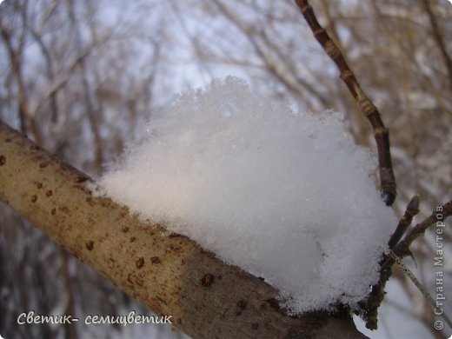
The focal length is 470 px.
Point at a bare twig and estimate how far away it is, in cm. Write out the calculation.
Location: (404, 222)
Endpoints: (390, 249), (418, 196)
Span in pixels = sqrt((418 - 390)^2 + (249 - 196)^2) = 60 px
Physical span ≈ 2.0 cm
Depth = focal length * physical span / span in pixels = 470 * 2.0 / 60 = 15.7 cm
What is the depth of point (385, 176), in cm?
17.5
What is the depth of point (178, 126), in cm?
20.1
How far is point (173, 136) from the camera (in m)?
0.198
